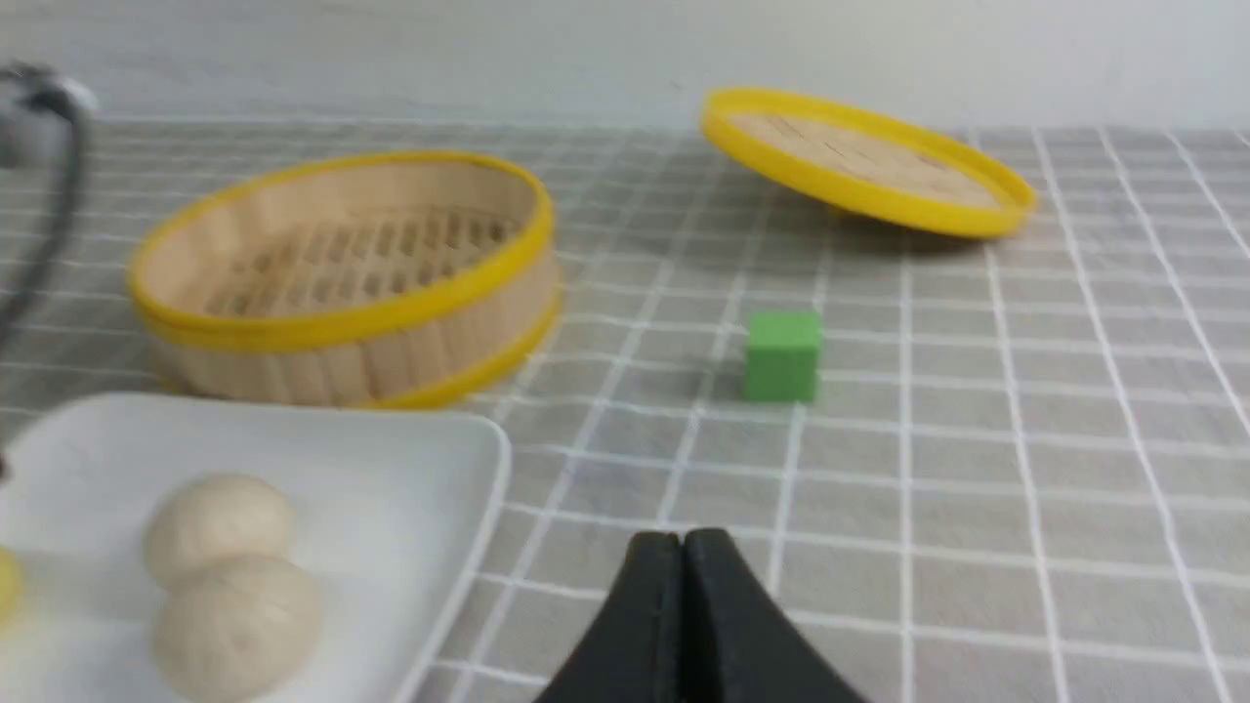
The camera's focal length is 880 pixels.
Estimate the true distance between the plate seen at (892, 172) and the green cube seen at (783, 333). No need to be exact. 232 millimeters
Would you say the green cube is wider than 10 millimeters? yes
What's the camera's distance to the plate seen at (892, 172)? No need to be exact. 601 millimeters
